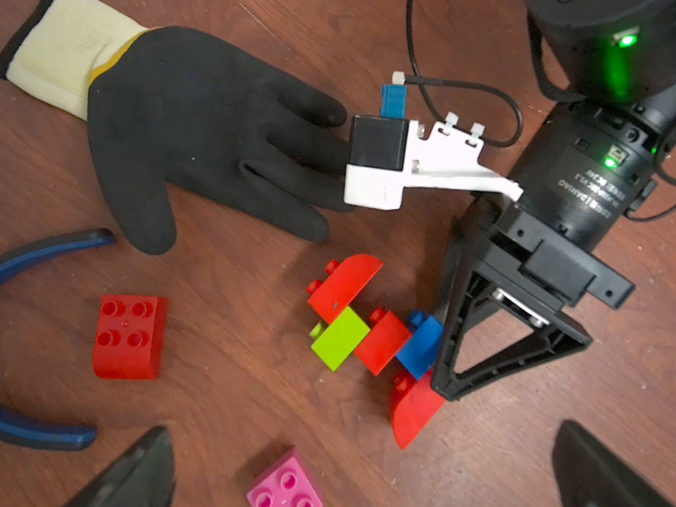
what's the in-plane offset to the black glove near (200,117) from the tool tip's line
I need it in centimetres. 11.0 cm to the left, 2.5 cm up
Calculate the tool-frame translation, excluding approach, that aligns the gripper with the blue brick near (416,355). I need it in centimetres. 2.9 cm to the right, 8.9 cm down
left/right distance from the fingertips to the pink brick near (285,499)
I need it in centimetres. 4.7 cm to the left
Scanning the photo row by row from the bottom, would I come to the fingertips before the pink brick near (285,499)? No
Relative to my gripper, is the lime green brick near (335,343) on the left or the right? Left
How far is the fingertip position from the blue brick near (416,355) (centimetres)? 14.4 cm
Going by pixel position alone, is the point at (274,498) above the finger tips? No
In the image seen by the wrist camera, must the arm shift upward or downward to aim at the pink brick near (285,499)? Down
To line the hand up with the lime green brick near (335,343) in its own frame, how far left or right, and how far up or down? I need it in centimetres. 1.9 cm to the left, 8.0 cm down
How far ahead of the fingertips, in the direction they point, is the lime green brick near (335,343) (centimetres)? 11.0 cm
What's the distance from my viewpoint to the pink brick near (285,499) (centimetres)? 22.1 cm
